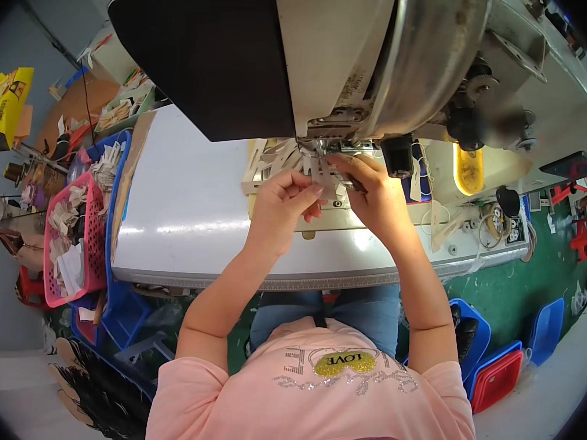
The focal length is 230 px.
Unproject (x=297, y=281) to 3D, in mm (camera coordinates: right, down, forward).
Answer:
(9, 118, 427)

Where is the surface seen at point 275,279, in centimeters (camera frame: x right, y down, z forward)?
(-3.5, 11.5, 42.7)

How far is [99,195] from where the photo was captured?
53.7 centimetres

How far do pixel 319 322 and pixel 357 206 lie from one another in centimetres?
29.6

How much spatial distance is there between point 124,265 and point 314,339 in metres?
0.489

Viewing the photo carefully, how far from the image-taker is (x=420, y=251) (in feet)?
0.856

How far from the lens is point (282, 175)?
0.267 metres

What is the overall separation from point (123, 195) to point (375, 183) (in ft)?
2.008

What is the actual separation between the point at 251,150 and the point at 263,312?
40.2cm

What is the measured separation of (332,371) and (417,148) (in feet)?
1.482

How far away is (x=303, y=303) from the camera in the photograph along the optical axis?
1.798 ft

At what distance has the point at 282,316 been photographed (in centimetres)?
50.1

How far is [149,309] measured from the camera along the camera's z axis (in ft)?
3.495

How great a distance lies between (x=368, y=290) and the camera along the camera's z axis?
531 mm

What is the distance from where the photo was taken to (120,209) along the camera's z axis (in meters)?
0.480

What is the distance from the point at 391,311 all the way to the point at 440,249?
201mm

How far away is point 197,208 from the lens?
2.788ft

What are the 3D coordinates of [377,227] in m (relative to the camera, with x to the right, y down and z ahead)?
(0.096, 0.008, 0.246)
